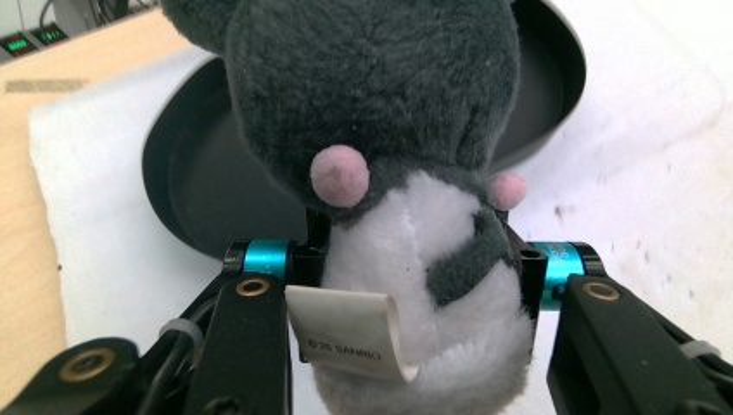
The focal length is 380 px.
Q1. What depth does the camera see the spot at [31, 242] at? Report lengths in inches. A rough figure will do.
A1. Somewhere near 10 in.

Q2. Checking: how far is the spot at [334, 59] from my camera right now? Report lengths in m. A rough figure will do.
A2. 0.07 m, roughly.

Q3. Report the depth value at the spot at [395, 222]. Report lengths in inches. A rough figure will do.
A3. I'd say 3 in.

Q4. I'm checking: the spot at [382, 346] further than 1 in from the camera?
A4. yes

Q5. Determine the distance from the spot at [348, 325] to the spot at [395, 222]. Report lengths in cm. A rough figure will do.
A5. It comes to 2 cm.

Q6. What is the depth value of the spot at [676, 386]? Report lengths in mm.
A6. 50 mm or so.

